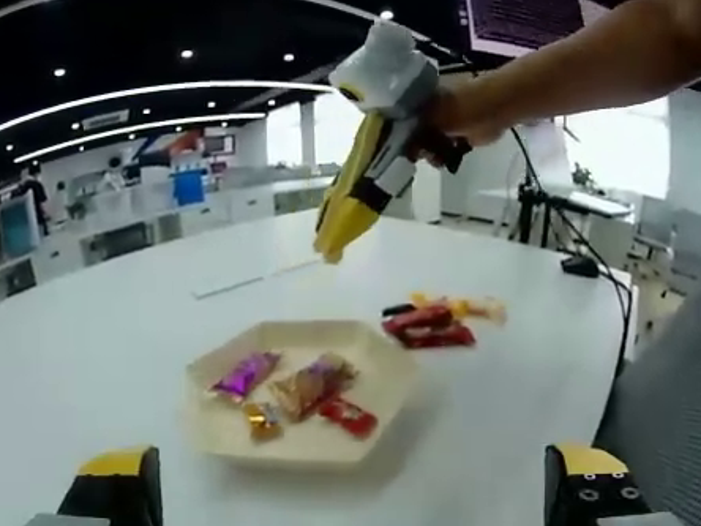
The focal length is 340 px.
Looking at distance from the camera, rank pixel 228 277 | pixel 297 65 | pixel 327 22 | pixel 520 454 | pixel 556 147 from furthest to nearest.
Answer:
pixel 297 65, pixel 327 22, pixel 556 147, pixel 228 277, pixel 520 454

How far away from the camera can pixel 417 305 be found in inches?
17.04

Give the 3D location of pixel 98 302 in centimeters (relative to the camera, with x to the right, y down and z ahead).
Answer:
(-52.1, 6.2, 54.3)

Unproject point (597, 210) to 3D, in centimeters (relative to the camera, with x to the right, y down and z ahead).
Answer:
(60.5, -15.2, 65.3)

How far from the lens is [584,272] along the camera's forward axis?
58.6 cm

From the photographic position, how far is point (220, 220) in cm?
245.1

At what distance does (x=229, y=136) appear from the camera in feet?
16.808

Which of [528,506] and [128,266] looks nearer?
[528,506]

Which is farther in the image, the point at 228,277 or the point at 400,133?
the point at 228,277

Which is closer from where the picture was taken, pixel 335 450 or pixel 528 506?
pixel 528 506

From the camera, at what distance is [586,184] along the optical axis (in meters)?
2.602

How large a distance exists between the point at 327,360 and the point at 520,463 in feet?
0.638

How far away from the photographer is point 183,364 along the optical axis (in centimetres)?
34.5

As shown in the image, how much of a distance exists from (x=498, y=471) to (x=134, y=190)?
2.626 metres

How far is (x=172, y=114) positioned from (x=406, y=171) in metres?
7.039

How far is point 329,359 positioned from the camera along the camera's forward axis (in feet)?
1.002

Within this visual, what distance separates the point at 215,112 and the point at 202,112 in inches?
10.50

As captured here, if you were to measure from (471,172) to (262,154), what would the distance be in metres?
3.753

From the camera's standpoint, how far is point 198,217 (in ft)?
7.617

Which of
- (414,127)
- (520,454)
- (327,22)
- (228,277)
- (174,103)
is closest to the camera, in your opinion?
(520,454)

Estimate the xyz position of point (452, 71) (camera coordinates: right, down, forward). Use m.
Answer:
(1.619, -3.159, 4.613)

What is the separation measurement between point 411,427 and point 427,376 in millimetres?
75

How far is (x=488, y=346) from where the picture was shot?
0.361 meters
